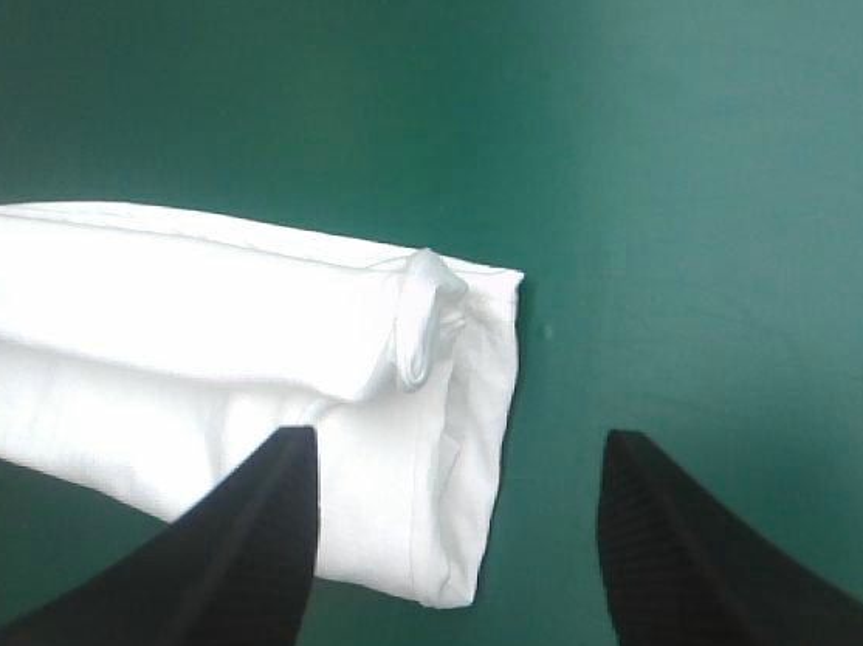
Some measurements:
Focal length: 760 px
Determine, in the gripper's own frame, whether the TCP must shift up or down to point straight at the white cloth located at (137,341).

Down.

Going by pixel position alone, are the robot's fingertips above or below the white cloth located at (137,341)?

Below.

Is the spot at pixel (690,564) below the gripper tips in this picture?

Yes.

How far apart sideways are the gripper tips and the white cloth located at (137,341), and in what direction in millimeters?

Left: 150 mm.

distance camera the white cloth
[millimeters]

362 mm.

